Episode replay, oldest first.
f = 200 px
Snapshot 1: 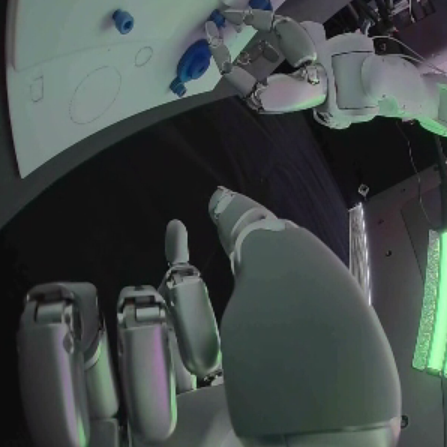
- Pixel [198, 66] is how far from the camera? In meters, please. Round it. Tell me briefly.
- Approximately 0.3 meters.
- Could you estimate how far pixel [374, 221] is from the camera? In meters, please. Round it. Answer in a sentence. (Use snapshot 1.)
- Pixel [374, 221] sits about 2.5 meters away.
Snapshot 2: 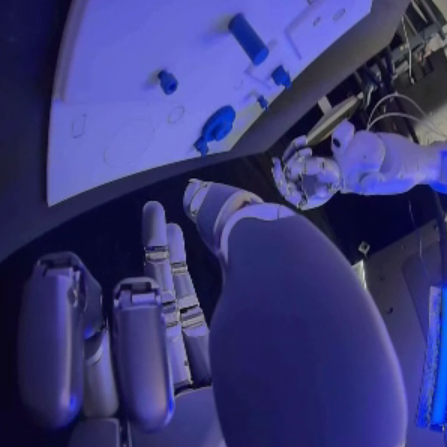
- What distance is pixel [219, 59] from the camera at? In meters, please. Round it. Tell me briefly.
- 0.2 meters, roughly.
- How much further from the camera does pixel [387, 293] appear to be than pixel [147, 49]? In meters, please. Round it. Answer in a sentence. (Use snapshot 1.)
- Depth difference is 1.5 meters.
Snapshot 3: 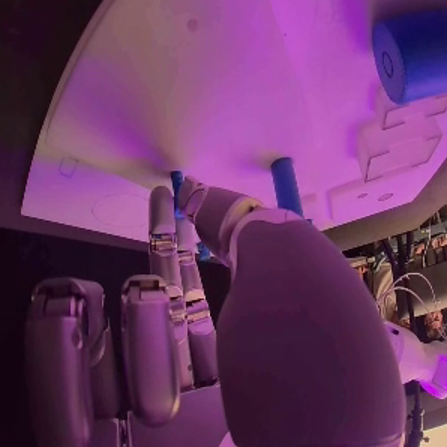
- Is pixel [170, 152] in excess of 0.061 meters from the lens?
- Yes
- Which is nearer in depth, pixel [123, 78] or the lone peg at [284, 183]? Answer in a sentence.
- That would be pixel [123, 78].
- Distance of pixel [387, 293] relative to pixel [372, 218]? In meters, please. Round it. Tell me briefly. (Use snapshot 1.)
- ~1.2 meters
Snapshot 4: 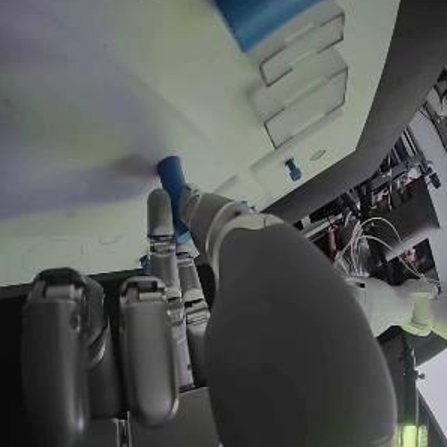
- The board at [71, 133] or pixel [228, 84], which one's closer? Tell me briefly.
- Looks like the board at [71, 133].
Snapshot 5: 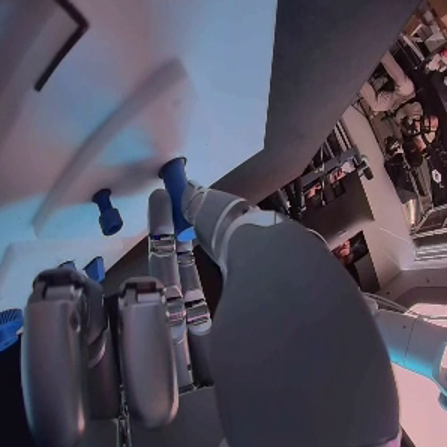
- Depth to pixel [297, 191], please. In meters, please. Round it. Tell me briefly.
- Around 0.7 meters.
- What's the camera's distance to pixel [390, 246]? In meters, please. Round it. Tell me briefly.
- Looks like 2.5 meters.
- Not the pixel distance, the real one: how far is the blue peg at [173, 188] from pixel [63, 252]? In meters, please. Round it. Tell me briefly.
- Straight line: 0.1 meters.
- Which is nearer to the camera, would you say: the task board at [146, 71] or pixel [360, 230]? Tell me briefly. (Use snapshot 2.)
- The task board at [146, 71].
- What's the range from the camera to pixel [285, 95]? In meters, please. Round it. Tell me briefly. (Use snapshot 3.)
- Looks like 0.1 meters.
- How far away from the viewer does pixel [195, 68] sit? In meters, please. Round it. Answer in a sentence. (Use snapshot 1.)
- It's about 0.3 meters away.
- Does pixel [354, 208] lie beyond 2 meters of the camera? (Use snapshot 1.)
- Yes
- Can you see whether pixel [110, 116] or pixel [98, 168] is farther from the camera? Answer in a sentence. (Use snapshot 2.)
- Pixel [98, 168] is deeper.
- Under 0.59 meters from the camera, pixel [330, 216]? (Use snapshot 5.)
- No
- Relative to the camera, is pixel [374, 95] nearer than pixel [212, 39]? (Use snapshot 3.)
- No
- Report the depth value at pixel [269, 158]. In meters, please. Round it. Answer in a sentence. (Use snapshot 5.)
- The camera is 0.3 meters from pixel [269, 158].
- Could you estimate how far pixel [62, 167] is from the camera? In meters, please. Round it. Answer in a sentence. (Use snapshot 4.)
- I'd say 0.1 meters.
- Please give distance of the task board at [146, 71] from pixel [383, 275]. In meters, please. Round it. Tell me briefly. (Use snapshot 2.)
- About 3.3 meters.
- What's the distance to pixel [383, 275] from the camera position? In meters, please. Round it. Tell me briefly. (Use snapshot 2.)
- 2.3 meters, roughly.
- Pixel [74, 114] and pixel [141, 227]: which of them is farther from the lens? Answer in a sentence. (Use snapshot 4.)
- Pixel [141, 227] is the more distant one.
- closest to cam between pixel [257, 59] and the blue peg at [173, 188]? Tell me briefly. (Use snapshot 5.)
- Pixel [257, 59], by the look of it.
